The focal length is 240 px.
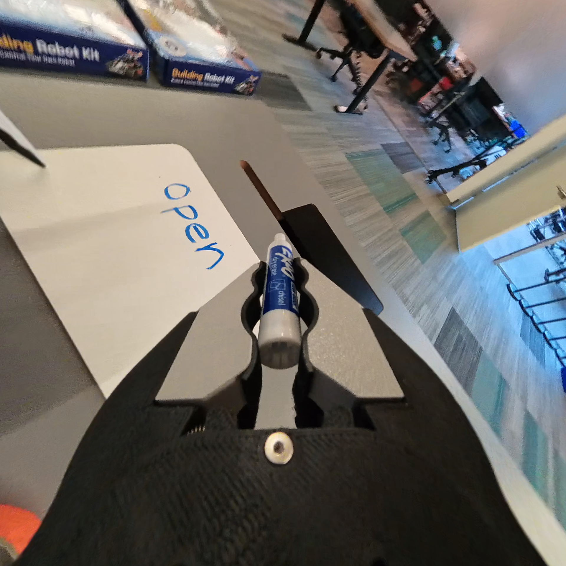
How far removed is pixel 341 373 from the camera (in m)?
0.070

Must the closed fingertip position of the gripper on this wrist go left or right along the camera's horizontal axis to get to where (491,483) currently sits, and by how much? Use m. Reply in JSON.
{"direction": "right", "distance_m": 0.044}

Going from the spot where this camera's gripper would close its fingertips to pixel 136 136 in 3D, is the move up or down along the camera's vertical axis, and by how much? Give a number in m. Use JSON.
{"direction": "up", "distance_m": 0.196}

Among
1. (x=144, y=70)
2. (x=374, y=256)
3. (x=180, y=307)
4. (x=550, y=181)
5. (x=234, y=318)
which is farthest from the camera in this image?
(x=550, y=181)

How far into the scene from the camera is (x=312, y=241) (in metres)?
0.441

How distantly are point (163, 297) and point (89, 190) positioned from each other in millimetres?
153

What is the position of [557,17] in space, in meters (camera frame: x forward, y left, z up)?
(2.236, -2.589, 2.500)

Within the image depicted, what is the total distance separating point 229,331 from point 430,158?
15.164 ft

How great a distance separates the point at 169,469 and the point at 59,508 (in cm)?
2.1

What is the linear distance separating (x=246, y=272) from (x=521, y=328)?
12.975 ft

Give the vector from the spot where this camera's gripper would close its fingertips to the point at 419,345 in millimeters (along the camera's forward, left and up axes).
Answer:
(325, -277, -139)

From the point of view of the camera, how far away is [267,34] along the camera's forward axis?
248.5cm

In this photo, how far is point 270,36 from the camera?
8.180ft

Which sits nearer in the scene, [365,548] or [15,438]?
[365,548]

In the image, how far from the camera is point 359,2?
80.30 inches

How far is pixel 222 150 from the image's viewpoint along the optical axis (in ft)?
1.359

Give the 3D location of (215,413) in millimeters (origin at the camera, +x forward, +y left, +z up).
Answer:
(60, 17, -33)

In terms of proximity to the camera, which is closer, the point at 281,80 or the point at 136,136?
the point at 136,136

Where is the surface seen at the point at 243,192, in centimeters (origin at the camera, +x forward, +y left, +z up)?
(40.1, 6.7, 15.3)

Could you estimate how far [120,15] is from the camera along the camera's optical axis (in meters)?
0.395

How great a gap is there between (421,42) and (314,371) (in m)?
4.919

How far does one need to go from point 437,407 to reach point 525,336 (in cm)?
390.0

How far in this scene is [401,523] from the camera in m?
0.041

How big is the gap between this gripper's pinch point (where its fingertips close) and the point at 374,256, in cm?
187.9

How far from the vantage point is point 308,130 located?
2138 mm

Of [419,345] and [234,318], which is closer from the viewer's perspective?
[234,318]

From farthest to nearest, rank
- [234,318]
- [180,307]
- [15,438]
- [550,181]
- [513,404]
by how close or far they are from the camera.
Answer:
[550,181]
[513,404]
[180,307]
[15,438]
[234,318]
